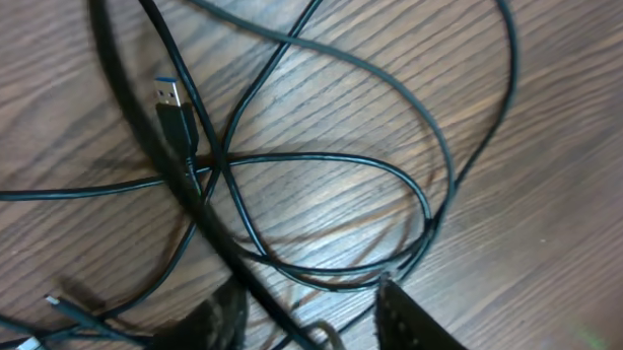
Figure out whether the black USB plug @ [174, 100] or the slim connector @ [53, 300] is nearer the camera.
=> the black USB plug
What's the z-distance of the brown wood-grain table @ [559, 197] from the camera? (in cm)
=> 26.5 centimeters
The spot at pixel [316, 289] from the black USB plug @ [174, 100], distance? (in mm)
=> 158 millimeters
